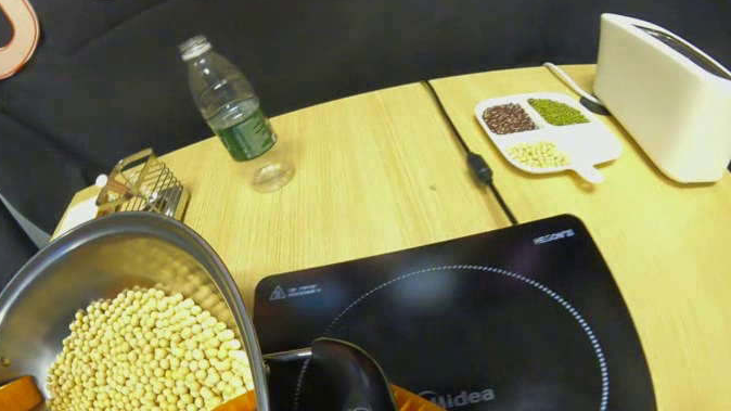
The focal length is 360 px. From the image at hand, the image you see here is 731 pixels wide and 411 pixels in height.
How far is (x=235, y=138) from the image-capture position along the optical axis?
33.7cm

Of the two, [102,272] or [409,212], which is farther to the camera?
[409,212]

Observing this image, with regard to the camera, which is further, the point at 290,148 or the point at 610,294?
the point at 290,148

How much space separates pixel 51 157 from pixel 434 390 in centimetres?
85.9

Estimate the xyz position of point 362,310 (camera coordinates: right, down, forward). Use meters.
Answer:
(-0.001, 0.086, 0.244)

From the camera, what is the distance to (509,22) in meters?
0.486

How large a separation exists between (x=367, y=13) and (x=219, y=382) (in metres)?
0.559

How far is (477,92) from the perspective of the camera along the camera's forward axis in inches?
19.67

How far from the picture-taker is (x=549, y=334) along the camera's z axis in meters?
0.194

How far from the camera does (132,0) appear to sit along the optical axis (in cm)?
36.8

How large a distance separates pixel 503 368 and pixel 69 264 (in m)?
0.306

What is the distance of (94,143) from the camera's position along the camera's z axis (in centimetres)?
54.6

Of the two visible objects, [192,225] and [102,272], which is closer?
[102,272]

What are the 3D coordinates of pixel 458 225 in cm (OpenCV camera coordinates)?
(8.4, 1.9, 30.8)

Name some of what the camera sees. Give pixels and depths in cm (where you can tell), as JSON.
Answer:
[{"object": "pot", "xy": [54, 316], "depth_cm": 17.7}, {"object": "power cable", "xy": [472, 158]}, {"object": "black induction cooktop", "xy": [488, 326], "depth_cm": 21.1}, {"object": "white toaster", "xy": [667, 99]}]

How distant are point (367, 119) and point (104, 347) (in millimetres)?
428

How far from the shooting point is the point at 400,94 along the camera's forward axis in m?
0.517

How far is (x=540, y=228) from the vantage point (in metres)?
0.259
